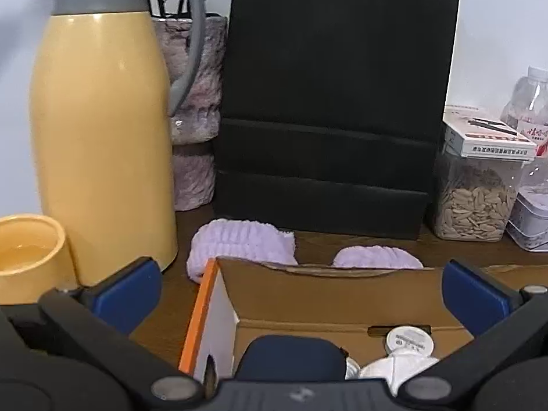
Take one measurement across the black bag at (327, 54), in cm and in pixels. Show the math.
Actual size ≈ 24.6 cm
Edges: (227, 42), (449, 70)
Apparent size = √((449 − 227)² + (70 − 42)²) = 224 px
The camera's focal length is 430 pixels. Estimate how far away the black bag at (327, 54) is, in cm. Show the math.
Distance from the camera = focal length × actual size ÷ apparent size = 430 × 24.6 ÷ 224 = 47.2 cm
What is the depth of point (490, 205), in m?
0.495
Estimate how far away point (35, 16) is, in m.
0.549
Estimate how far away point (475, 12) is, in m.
0.534
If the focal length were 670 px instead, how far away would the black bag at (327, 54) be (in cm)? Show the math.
Distance from the camera = focal length × actual size ÷ apparent size = 670 × 24.6 ÷ 224 = 73.6 cm
